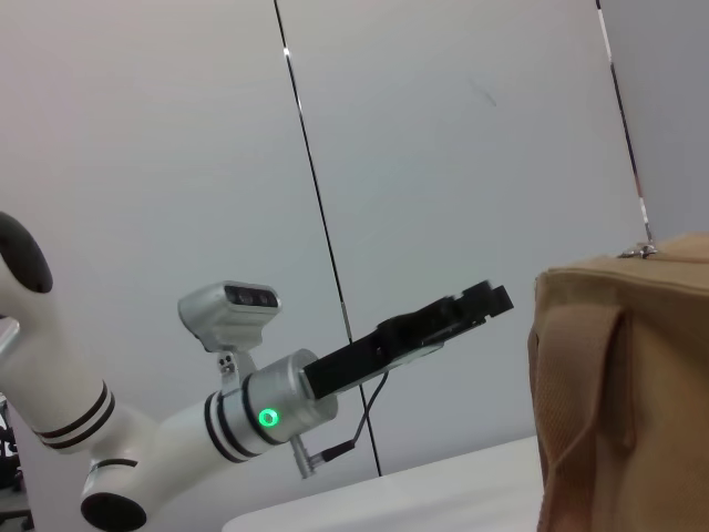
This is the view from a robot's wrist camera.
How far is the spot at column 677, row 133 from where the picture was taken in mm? ~796 millimetres
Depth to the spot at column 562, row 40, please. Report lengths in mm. ~873 millimetres
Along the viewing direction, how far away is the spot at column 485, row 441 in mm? ~860 millimetres
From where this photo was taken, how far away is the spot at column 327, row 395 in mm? ~514 millimetres
